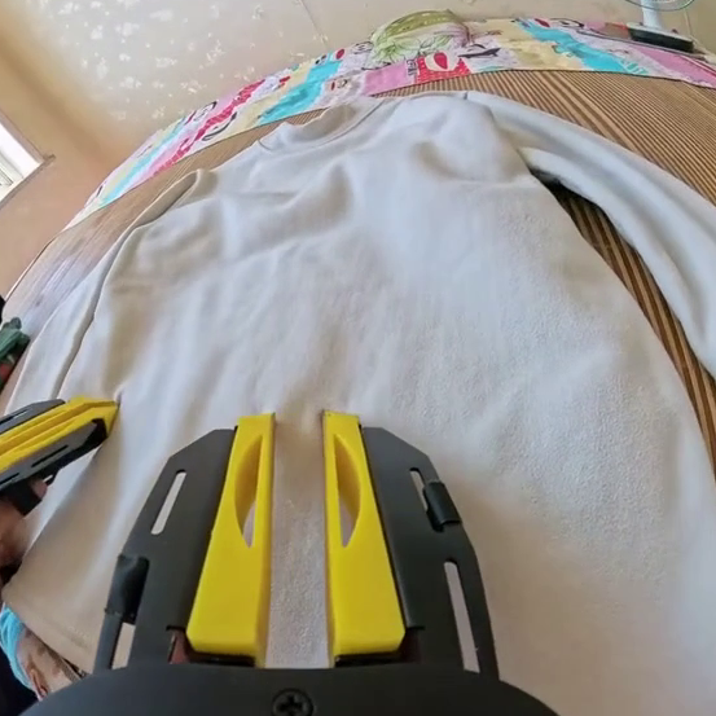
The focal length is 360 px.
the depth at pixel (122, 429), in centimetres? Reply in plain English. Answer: 21.6 centimeters, roughly.
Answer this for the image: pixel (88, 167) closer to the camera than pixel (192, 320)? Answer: no
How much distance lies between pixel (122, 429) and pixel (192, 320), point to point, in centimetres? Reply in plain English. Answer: Around 9.9 centimeters.
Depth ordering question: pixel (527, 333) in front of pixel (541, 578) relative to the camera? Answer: no
